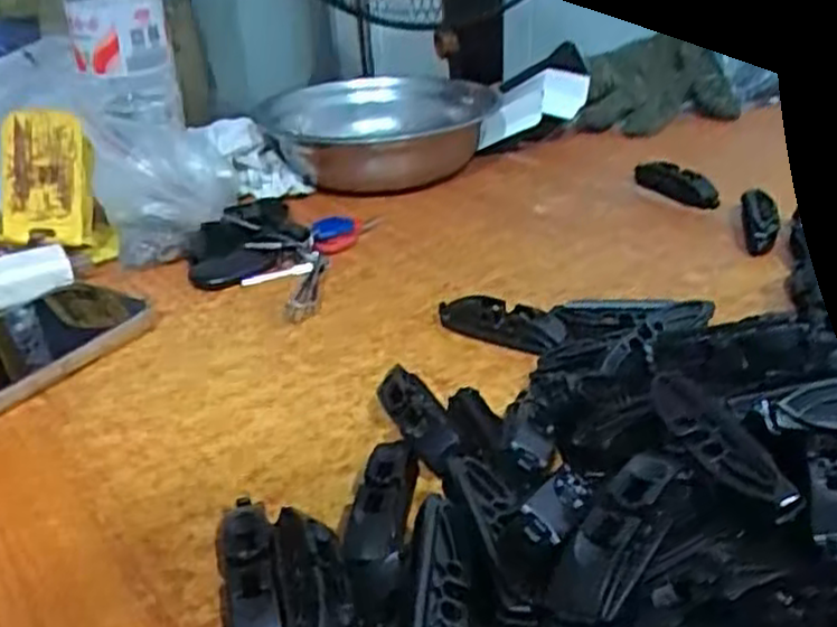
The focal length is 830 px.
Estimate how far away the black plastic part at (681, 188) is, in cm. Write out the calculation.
Opposite edges: (634, 167), (719, 201)
True span ≈ 6.6 cm
Span in pixels = √((719 − 634)² + (201 − 167)²) = 92 px
Distance = focal length × true span ÷ span in pixels = 830 × 6.6 ÷ 92 = 59.5 cm
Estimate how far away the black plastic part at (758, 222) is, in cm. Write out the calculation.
Opposite edges: (753, 188), (764, 254)
True span ≈ 4.3 cm
Span in pixels = √((764 − 753)² + (254 − 188)²) = 67 px
Distance = focal length × true span ÷ span in pixels = 830 × 4.3 ÷ 67 = 53.3 cm
